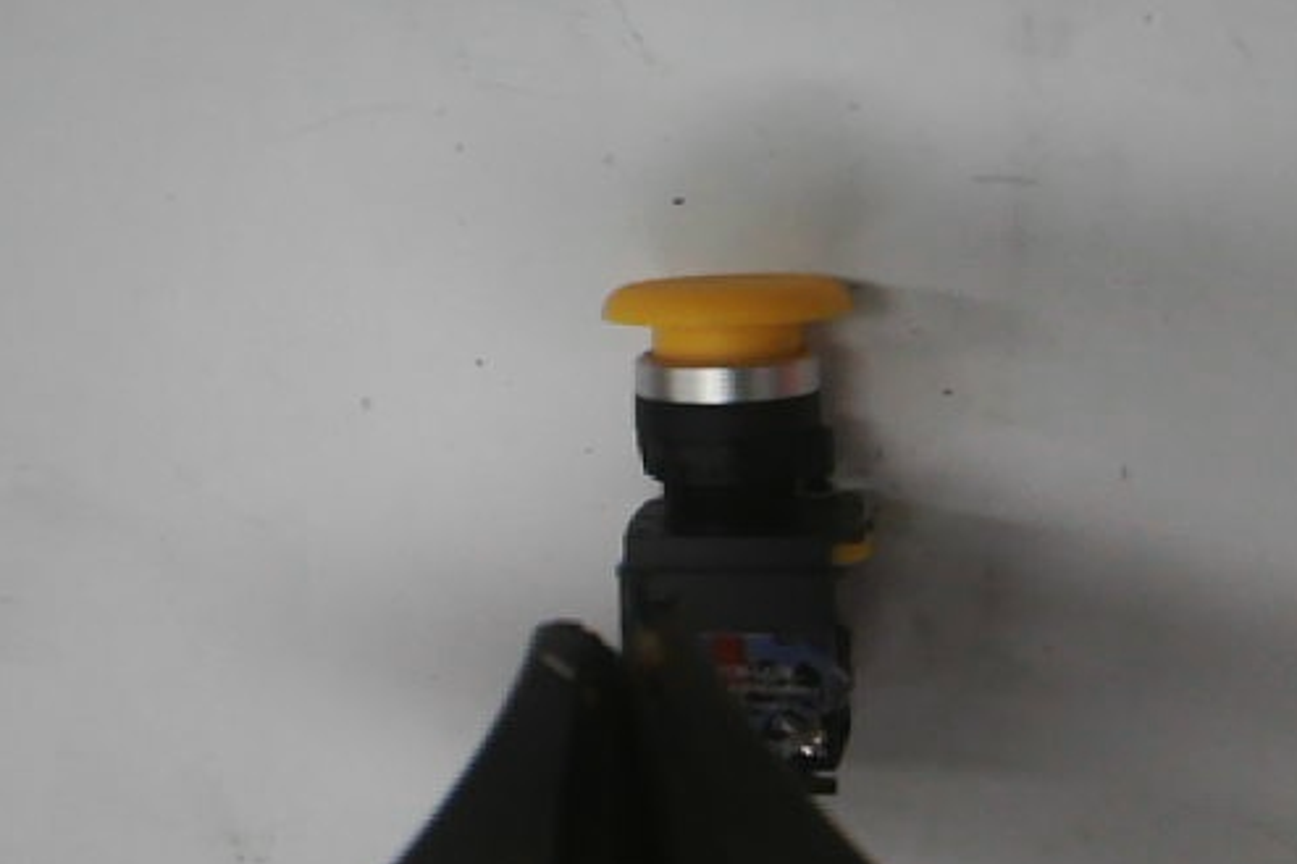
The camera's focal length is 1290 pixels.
The true length of the yellow-capped push-button seen at (715, 321), not its pixel size, is three centimetres.
The z-distance from the camera to the yellow-capped push-button seen at (715, 321) is nineteen centimetres.
